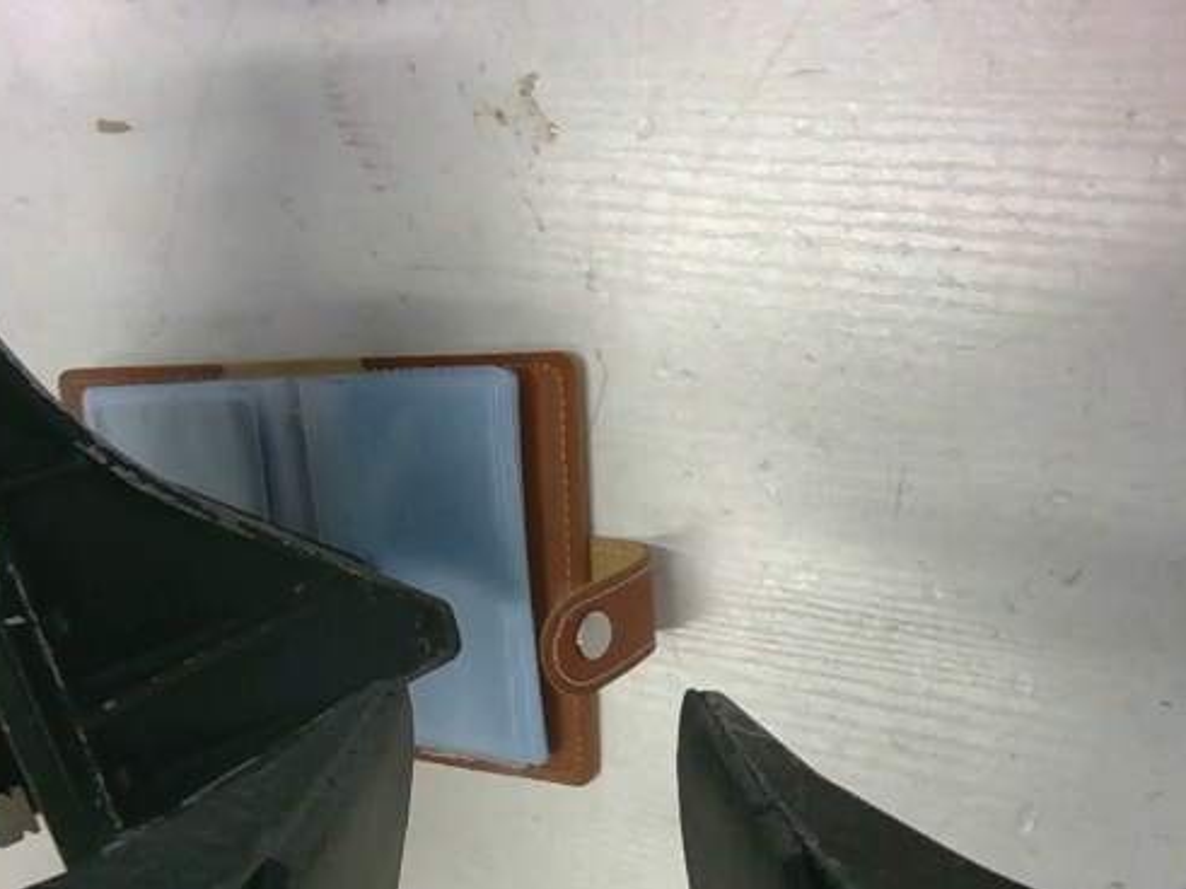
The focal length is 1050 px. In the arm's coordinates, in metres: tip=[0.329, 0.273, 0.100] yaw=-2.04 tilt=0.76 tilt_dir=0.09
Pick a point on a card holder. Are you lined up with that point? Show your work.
Card holder: at (588, 626)
Spot straight below the gripper: (737, 569)
Error right in the picture ≈ -0.023 m
Error up in the picture ≈ -0.010 m
Picture right, in the arm's axes = (cos(yaw), sin(yaw)) = (cos(-2.04), sin(-2.04)) = (-0.452, -0.892)
Picture up, in the arm's axes = (-sin(yaw), cos(yaw)) = (0.892, -0.452)
Move = error right × picture right + error up × picture up = -0.023 × (-0.452, -0.892) + (-0.010) × (0.892, -0.452) = (0.001, 0.025) m
Goal = tip + move = (0.329, 0.273) + (0.001, 0.025) = (0.330, 0.298) m
Length of the move = √(0.001² + 0.025²) = 0.025 m
Lined up (within 0.02 m)? 0.025 ≥ 0.02, so no
